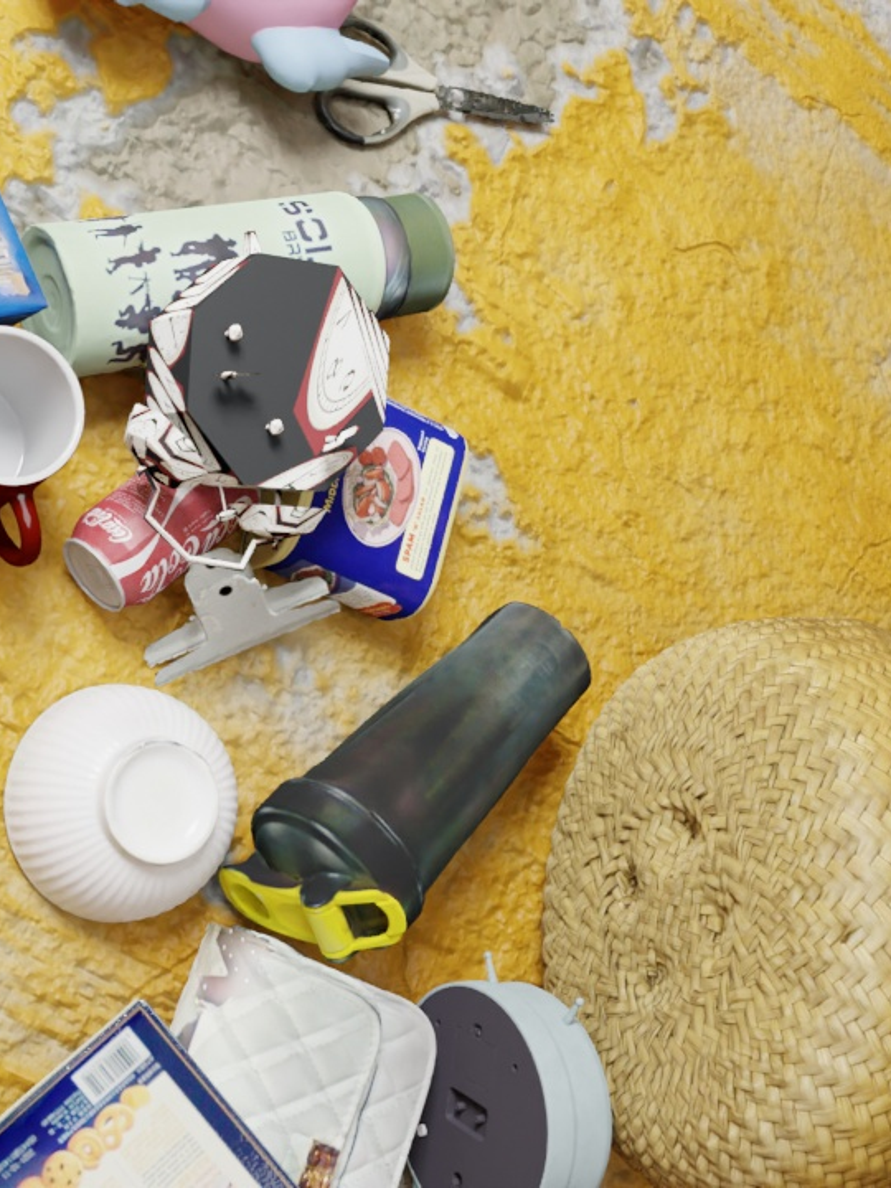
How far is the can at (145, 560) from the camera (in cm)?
75.7
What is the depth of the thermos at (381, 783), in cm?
78.5
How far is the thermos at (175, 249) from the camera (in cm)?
78.6
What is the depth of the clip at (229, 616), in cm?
74.5
